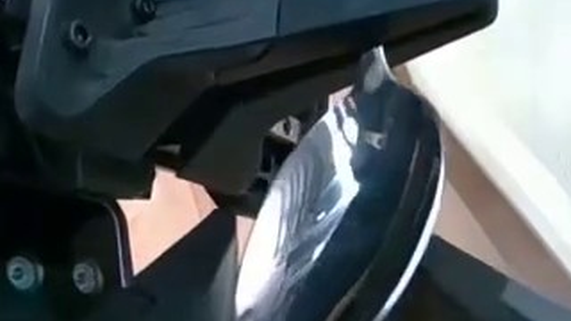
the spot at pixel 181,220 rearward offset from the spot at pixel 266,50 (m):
0.278
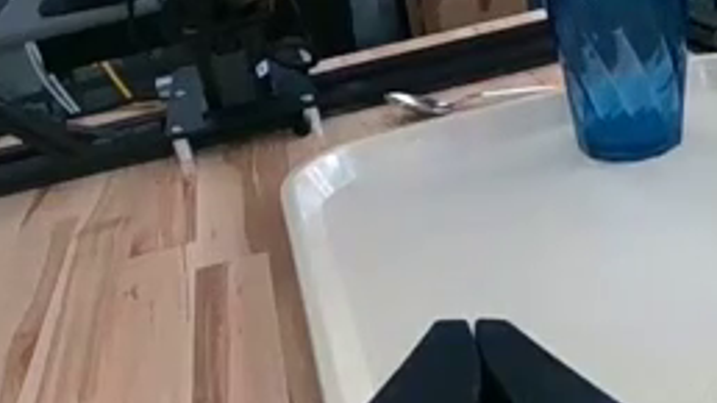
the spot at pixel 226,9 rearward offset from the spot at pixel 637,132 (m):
0.151
